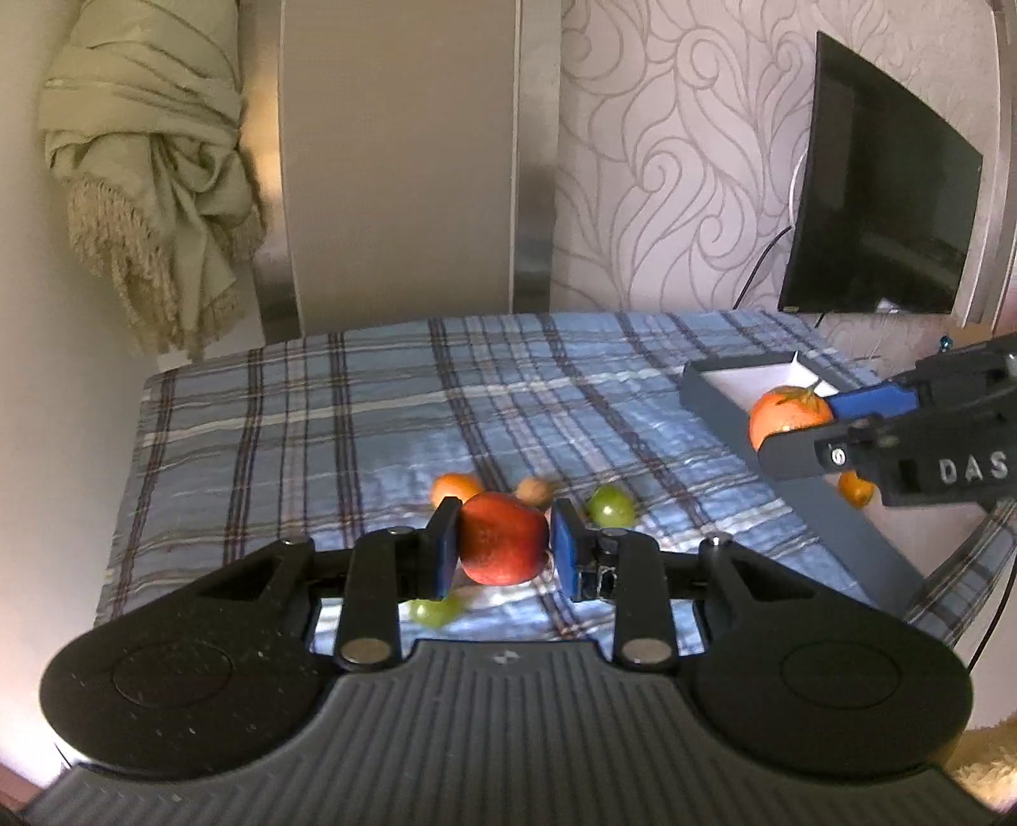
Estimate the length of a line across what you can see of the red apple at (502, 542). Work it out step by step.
Real size ≈ 2.8 cm
Endpoints: (501, 585), (505, 494)
Size in the image = √((505 − 501)² + (585 − 494)²) = 91 px
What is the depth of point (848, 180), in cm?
64.5
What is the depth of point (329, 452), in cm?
36.8
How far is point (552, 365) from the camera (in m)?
0.505
